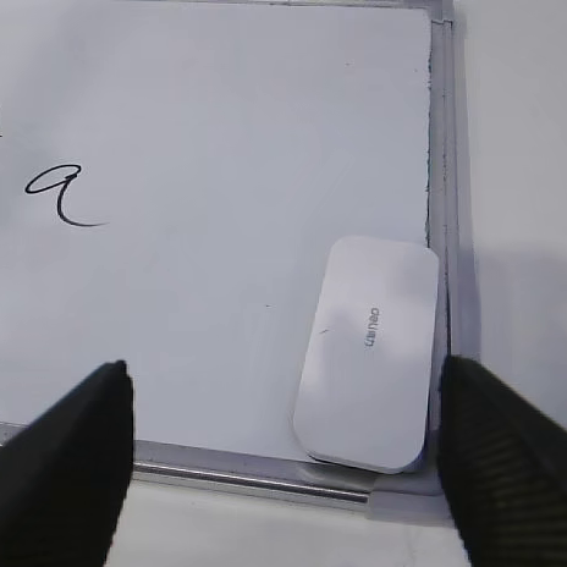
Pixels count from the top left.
how to center the jaws on the white eraser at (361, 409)? left or right, up or down, how much
0.040m to the right, 0.107m down
how much further forward from the jaw tips to the white eraser
approximately 0.135m
